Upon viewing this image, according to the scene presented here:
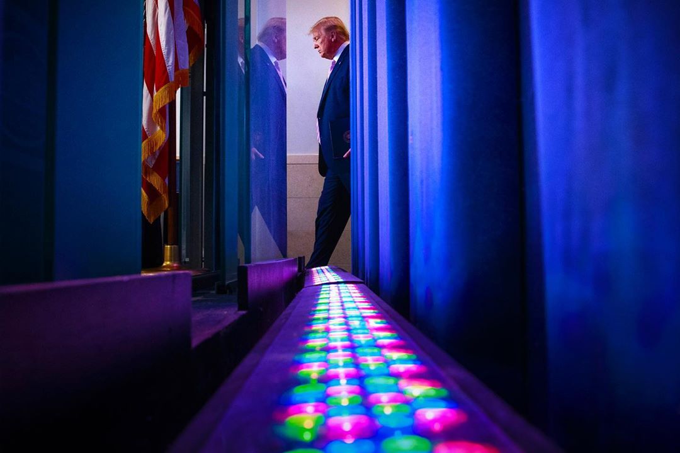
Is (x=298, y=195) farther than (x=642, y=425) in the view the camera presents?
Yes

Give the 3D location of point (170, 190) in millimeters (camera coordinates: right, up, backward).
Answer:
(-1028, 217, -2668)

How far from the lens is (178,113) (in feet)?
11.3

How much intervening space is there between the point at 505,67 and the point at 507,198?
0.14 meters

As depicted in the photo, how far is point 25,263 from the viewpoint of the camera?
63 centimetres

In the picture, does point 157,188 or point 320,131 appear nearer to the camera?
point 157,188

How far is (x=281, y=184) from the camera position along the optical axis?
3.04m

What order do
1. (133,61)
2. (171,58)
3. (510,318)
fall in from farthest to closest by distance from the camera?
(171,58)
(133,61)
(510,318)

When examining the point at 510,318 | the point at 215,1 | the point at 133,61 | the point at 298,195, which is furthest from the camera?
the point at 298,195

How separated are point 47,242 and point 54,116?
192 millimetres

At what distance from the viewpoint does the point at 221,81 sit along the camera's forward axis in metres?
2.04

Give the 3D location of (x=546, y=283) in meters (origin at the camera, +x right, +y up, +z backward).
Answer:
(0.16, -0.04, -0.34)

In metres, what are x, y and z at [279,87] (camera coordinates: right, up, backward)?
(-0.41, 0.93, -2.97)

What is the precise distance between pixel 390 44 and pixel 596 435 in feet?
2.68

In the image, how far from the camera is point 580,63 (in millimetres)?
301

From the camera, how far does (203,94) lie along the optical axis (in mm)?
2947

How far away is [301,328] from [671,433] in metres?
0.39

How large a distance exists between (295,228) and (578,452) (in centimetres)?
392

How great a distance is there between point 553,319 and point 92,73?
786mm

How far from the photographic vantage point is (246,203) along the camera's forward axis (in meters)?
1.98

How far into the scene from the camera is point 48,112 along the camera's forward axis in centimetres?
67

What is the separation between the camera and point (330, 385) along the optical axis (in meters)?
0.33

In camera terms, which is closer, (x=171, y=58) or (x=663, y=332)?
(x=663, y=332)
